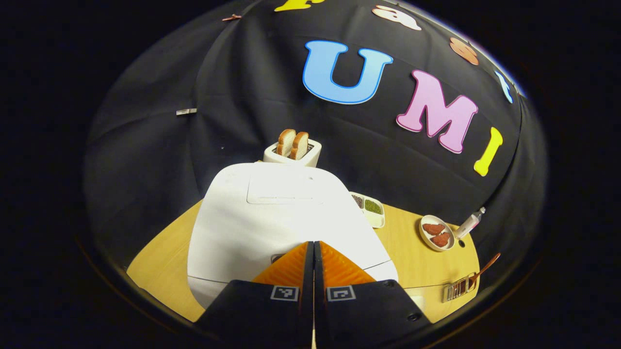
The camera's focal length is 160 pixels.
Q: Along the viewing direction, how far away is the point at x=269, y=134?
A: about 63.5 cm
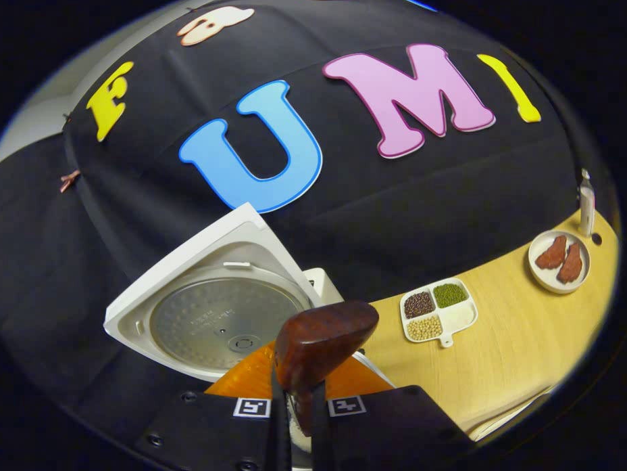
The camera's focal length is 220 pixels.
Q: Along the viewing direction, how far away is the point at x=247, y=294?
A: about 18.3 cm
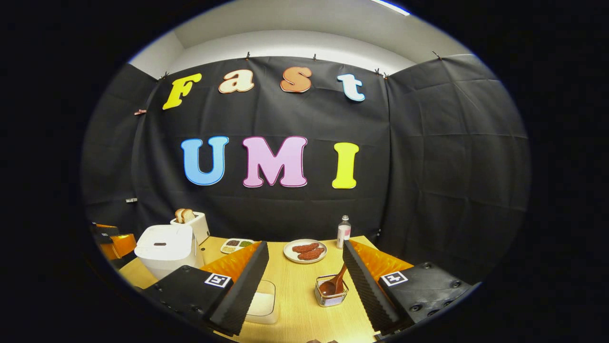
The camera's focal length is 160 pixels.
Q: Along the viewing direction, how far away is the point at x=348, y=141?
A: about 93.2 cm
